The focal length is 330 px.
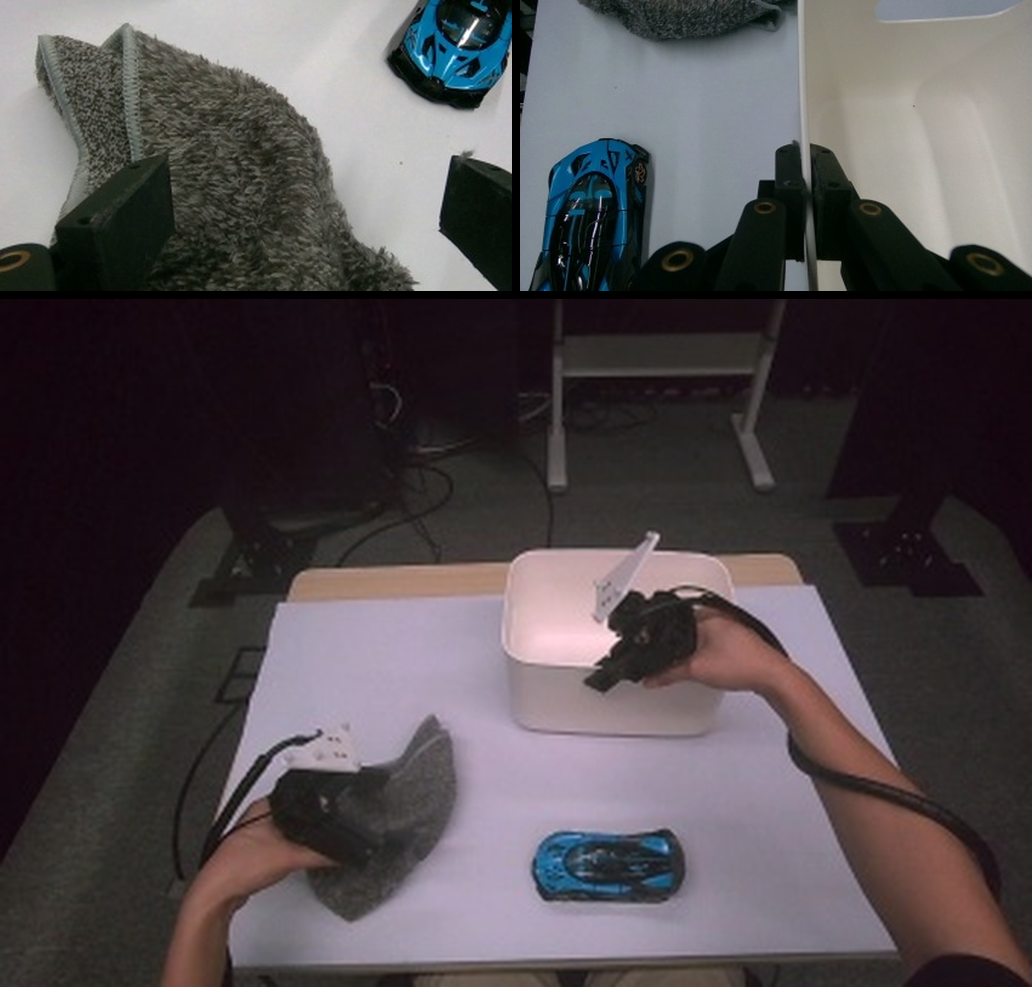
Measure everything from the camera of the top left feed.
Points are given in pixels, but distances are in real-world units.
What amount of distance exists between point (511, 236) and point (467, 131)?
154mm

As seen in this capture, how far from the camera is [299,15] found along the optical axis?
0.785ft

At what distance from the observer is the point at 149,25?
220 millimetres

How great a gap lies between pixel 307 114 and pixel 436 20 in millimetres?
114

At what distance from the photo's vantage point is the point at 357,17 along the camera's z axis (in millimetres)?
245

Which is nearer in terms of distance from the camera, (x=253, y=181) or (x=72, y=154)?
(x=253, y=181)

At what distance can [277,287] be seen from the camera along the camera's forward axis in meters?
0.104

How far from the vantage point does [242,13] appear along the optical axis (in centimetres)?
23.5

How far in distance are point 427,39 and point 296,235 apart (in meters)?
0.170

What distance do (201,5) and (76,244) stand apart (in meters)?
0.208

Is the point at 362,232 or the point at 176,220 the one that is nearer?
the point at 176,220

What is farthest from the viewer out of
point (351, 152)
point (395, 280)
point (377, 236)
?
point (351, 152)

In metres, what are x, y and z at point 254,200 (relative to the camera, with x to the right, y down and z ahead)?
(0.000, 0.022, 0.133)

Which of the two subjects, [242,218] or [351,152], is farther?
[351,152]

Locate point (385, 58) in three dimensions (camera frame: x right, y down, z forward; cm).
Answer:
(9.0, -6.1, 22.5)

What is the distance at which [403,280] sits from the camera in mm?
119

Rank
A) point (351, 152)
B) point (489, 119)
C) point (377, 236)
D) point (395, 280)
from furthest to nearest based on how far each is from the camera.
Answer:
point (489, 119), point (351, 152), point (377, 236), point (395, 280)

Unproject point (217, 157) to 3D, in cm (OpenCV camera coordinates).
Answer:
(-1.5, 0.5, 13.0)

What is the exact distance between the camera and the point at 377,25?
242 millimetres

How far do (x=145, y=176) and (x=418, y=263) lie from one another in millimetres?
140

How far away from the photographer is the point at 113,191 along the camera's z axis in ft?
0.244

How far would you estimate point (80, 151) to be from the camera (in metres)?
0.142

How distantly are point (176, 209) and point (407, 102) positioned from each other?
0.161 m
